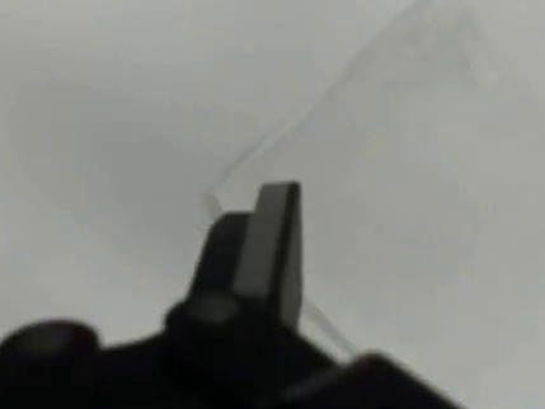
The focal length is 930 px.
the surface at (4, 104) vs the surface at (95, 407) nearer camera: the surface at (95, 407)
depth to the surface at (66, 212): 39.3 centimeters
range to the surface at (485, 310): 43.8 centimeters
